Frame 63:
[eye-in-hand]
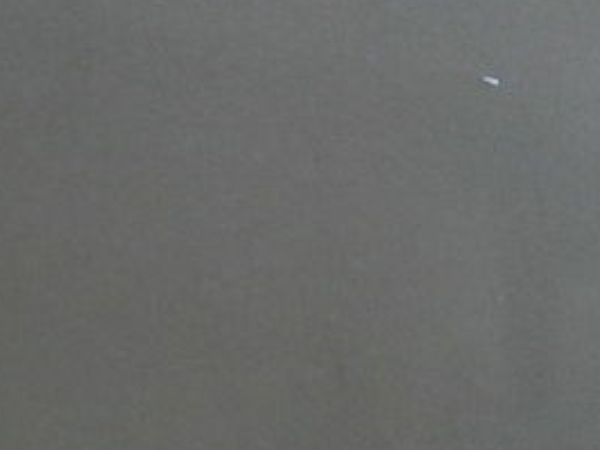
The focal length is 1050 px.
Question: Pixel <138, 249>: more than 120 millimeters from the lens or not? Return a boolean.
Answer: True

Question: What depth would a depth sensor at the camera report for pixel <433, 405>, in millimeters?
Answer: 200 millimeters

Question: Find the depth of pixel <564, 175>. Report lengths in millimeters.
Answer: 202 millimeters

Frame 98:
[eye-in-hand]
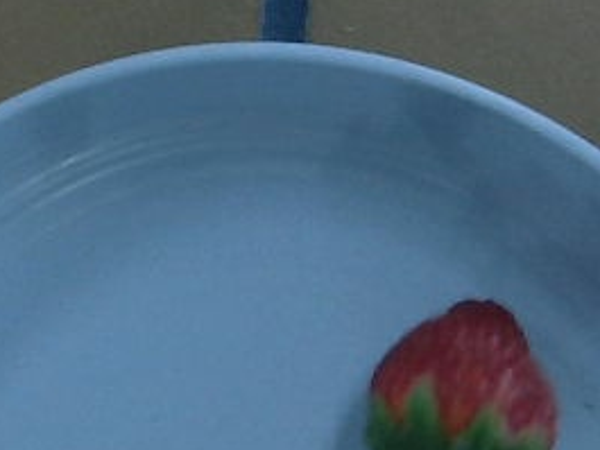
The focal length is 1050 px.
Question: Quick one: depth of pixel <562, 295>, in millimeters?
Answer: 195 millimeters

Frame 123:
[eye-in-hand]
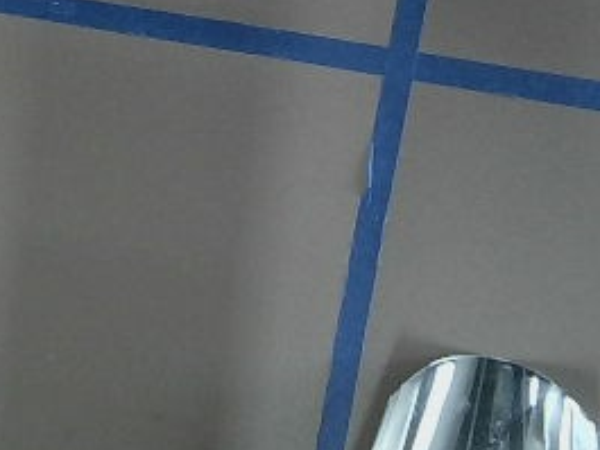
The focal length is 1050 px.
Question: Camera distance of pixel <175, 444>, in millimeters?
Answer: 380 millimeters

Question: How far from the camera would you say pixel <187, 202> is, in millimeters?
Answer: 371 millimeters

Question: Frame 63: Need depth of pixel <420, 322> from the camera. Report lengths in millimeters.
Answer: 199 millimeters

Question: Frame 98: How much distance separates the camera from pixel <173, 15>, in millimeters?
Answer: 205 millimeters

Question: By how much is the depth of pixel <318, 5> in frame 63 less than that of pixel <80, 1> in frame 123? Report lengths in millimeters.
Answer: 171 millimeters

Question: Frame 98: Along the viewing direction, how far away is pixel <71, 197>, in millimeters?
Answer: 196 millimeters

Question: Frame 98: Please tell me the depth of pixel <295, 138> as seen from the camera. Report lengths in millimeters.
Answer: 191 millimeters

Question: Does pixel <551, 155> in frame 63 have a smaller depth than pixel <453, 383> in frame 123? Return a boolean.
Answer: True

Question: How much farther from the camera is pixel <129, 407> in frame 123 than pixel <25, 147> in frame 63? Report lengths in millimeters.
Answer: 191 millimeters

